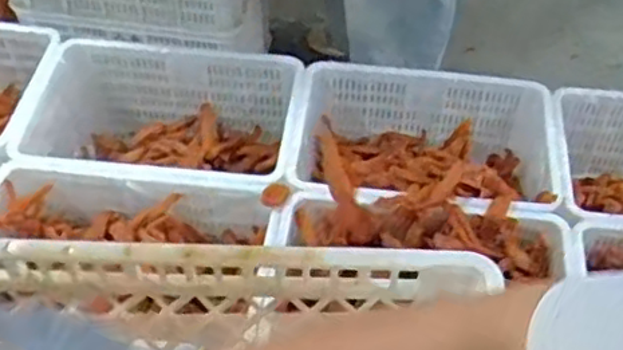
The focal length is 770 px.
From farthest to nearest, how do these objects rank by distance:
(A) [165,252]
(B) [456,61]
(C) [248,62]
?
(B) [456,61] > (C) [248,62] > (A) [165,252]

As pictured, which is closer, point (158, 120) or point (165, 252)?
point (165, 252)

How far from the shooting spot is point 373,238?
54.24 inches

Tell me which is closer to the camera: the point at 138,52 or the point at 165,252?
the point at 165,252

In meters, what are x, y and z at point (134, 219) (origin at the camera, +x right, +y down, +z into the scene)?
(-0.322, 0.082, 1.439)

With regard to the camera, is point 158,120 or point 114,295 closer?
point 114,295

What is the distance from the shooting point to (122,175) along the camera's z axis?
4.791ft

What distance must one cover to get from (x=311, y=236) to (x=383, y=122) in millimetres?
471

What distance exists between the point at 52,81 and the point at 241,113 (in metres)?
0.411

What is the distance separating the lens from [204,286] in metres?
0.640

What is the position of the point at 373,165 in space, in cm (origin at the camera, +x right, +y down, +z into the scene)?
(12.3, -1.8, 151.2)

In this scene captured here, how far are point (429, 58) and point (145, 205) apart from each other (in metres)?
0.715

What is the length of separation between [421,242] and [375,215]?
0.099m

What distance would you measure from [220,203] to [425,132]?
1.769 feet

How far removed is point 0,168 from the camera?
1502mm

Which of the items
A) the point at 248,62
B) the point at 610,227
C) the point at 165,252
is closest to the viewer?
the point at 165,252

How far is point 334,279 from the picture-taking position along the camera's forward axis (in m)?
0.634

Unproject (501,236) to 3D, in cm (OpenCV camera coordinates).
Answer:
(34.7, 11.2, 136.9)

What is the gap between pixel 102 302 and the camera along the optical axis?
64.8 cm

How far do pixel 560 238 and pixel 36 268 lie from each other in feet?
3.256

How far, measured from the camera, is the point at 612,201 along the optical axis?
1456 millimetres

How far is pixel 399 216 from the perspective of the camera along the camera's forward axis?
4.503 feet

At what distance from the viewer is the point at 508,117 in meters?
1.694
